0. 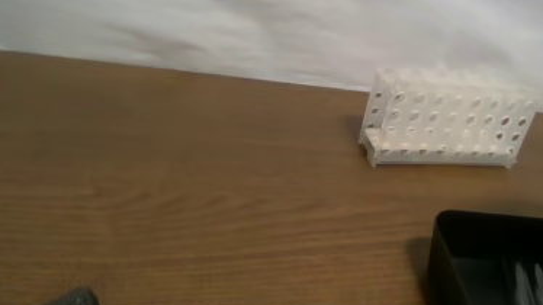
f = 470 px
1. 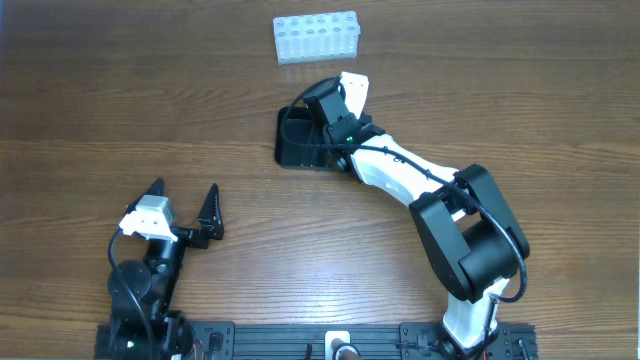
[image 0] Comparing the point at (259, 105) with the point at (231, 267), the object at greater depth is the point at (259, 105).
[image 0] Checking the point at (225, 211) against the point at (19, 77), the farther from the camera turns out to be the point at (19, 77).
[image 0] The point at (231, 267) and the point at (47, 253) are 12.7 cm apart.
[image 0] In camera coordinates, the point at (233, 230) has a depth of 38.6 cm.
